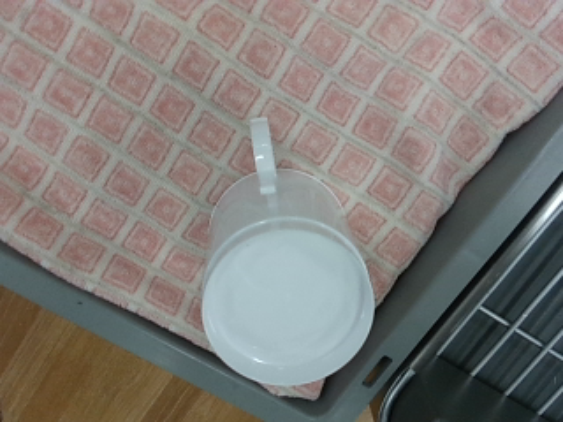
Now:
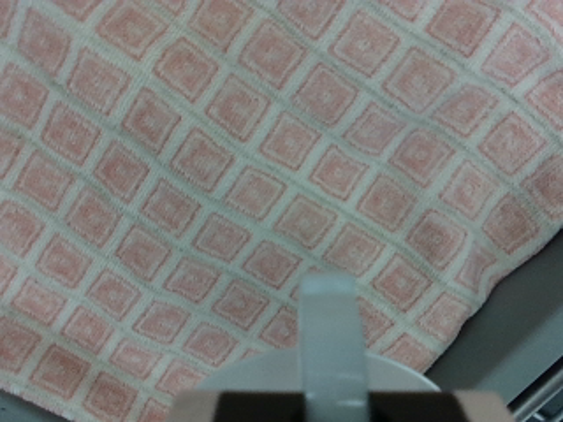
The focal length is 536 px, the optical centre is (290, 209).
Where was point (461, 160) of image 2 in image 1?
[428, 90]
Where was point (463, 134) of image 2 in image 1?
[428, 69]
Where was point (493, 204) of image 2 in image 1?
[453, 123]
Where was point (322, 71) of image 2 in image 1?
[322, 24]
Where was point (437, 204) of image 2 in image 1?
[413, 123]
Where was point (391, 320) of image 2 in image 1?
[384, 218]
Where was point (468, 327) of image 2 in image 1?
[442, 224]
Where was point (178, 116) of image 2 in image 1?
[217, 61]
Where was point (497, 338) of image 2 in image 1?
[463, 223]
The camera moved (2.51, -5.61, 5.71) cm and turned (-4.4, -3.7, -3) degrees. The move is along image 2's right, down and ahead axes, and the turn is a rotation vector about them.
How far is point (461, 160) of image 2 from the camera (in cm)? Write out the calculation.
Match in image 1: (428, 90)
Lens distortion: small
With the camera's turn undone = (428, 90) rotated by (4.4, 3.7, 3) degrees = (476, 52)
Shift in y = 52 - 160 = -108 px
Pixels from centre = 52 - 209 = -157 px
Depth = (focal length * move down - pixels from centre * move ahead) / shift = (536 * (-5.61) - (-157) * 5.71) / (-108) = (-3006.96 - (-896.47)) / (-108) = -2110.49 / (-108) = 19.5 cm
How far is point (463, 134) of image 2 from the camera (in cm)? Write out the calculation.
Match in image 1: (428, 69)
Lens distortion: small
With the camera's turn undone = (428, 69) rotated by (4.4, 3.7, 3) degrees = (478, 30)
Shift in y = 30 - 134 = -104 px
Pixels from centre = 30 - 209 = -179 px
Depth = (focal length * move down - pixels from centre * move ahead) / shift = (536 * (-5.61) - (-179) * 5.71) / (-104) = (-3006.96 - (-1022.09)) / (-104) = -1984.87 / (-104) = 19.1 cm
